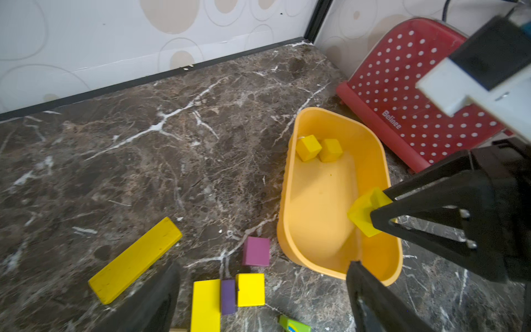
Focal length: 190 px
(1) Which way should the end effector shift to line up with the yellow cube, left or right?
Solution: left
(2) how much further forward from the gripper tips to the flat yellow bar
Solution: 0.079 m
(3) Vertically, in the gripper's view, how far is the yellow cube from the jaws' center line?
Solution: down: 0.124 m
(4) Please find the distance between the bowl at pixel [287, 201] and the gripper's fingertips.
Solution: 0.138 m
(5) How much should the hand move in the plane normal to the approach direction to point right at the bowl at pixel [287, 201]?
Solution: right: 0.029 m, down: 0.053 m
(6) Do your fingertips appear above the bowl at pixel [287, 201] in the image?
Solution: no
